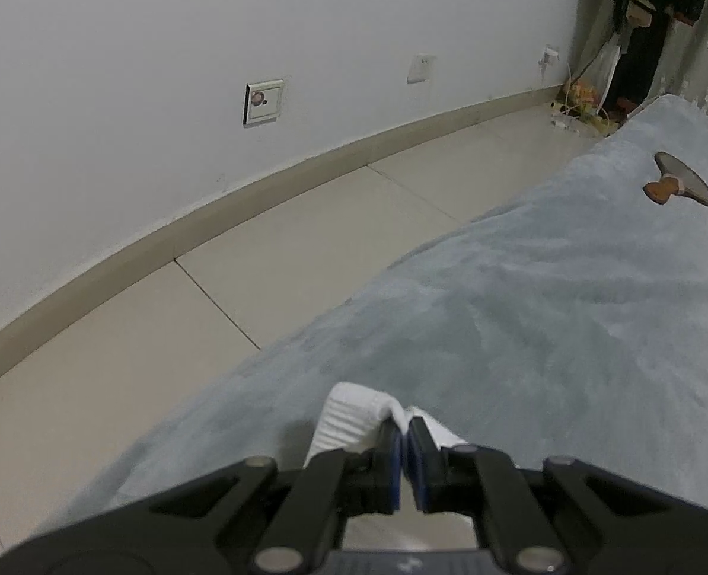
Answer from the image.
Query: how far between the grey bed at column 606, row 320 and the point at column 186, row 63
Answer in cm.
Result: 75.1 cm or so.
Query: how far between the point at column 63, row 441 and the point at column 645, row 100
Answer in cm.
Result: 249.2 cm or so.
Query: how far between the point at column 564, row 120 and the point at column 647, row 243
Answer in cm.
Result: 172.0 cm or so.
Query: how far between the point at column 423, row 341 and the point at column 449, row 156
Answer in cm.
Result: 120.8 cm or so.
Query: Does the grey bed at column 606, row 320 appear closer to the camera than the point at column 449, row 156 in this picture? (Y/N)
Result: Y.
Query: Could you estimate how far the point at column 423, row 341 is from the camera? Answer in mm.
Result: It's 255 mm away.
